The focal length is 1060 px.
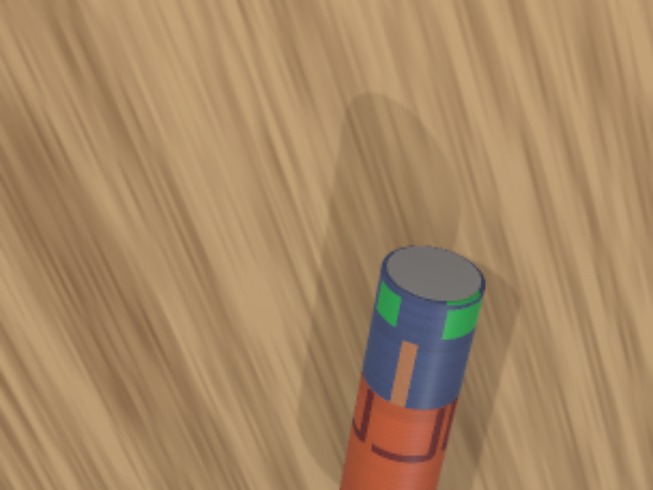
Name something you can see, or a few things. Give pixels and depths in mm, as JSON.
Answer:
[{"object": "battery", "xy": [404, 405], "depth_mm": 148}]

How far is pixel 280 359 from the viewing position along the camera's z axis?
16.2cm

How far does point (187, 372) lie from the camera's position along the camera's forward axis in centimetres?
16.3

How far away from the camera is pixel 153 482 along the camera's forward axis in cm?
17.5

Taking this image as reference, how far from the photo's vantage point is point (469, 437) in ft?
0.555

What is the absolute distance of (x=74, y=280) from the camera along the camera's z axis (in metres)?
0.155

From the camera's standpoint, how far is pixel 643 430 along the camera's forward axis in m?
0.168

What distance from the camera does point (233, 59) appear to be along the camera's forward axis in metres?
0.136
